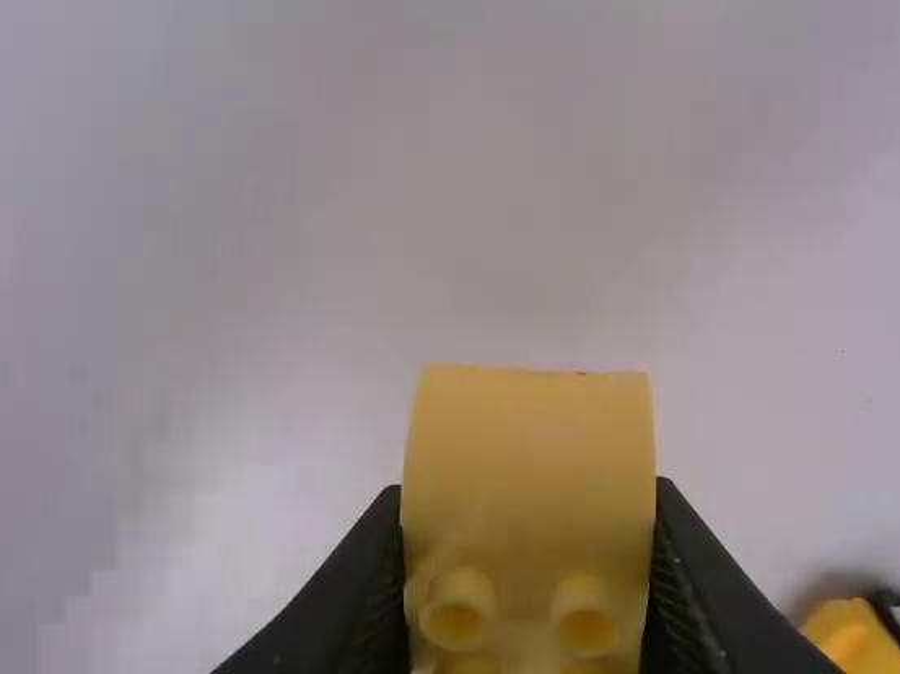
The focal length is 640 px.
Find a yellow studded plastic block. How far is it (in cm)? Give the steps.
Position in the image: (531, 466)
Edges: (402, 519), (653, 519)
Size in the image = 653 - 402 = 251 px
True size: about 3.1 cm
Distance = focal length * true size / size in the image = 640 * 3.1 / 251 = 7.9 cm
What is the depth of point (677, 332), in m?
0.164
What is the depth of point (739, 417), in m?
0.170
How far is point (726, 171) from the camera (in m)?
0.152
